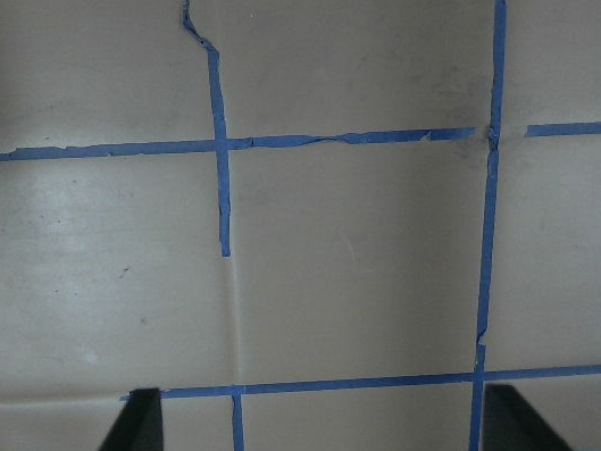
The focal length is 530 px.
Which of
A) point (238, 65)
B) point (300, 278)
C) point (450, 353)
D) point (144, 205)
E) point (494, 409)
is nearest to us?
point (494, 409)

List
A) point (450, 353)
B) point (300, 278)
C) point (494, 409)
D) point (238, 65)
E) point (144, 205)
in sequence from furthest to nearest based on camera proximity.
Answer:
point (450, 353) > point (300, 278) > point (144, 205) > point (238, 65) > point (494, 409)

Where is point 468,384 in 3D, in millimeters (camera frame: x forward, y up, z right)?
(533, -158, 167)

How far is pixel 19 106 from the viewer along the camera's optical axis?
429 mm

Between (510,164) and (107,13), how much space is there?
0.367m

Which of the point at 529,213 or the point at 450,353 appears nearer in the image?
the point at 529,213

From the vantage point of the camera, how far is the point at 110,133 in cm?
44.0

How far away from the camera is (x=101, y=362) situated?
501 millimetres

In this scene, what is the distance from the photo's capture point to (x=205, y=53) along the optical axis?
16.81 inches

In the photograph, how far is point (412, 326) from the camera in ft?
1.676

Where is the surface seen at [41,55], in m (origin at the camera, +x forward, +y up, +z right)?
(0.419, 0.140, -0.212)

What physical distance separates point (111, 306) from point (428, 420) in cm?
33.3

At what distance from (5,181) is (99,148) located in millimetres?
88

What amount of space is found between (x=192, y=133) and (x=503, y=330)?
13.70 inches

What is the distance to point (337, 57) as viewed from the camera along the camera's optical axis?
43.5cm

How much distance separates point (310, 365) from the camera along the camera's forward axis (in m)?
0.516

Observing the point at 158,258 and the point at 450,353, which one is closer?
the point at 158,258

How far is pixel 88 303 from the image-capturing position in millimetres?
483

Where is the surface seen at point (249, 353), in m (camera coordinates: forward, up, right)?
(0.508, -0.123, -0.049)

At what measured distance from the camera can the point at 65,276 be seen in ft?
1.556

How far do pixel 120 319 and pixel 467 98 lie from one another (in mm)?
371

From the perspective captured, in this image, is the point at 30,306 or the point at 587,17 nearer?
the point at 587,17

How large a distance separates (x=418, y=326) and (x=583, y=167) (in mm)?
208
